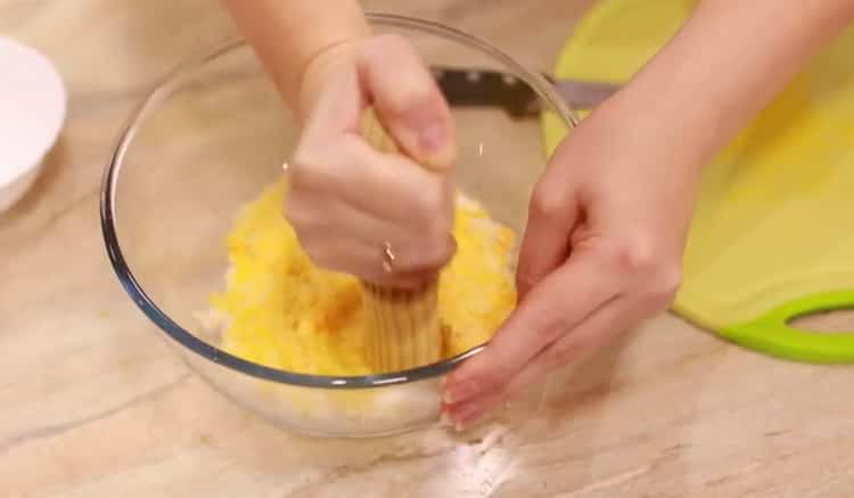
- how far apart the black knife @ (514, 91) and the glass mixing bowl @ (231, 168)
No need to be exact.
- around 15 cm
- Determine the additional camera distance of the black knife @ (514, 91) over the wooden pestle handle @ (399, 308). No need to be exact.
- around 17 cm
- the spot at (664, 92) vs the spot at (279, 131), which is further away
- the spot at (279, 131)
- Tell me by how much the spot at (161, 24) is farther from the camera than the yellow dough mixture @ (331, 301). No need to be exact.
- around 16 cm
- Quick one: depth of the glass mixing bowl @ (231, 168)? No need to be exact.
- around 81 cm
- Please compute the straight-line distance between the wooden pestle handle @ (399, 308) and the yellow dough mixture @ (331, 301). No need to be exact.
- around 9 cm
